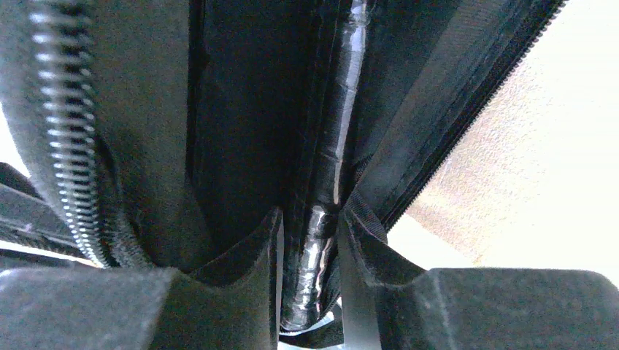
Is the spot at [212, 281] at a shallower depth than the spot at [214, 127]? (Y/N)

Y.

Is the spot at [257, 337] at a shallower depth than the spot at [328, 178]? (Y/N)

Y.

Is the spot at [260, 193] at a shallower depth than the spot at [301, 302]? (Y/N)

Y.

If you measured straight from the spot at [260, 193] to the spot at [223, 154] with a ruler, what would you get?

24 millimetres.

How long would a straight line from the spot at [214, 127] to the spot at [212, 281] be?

62 millimetres.

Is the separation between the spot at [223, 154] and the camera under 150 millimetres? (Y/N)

Y.

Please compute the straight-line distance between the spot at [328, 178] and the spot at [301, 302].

75 millimetres.

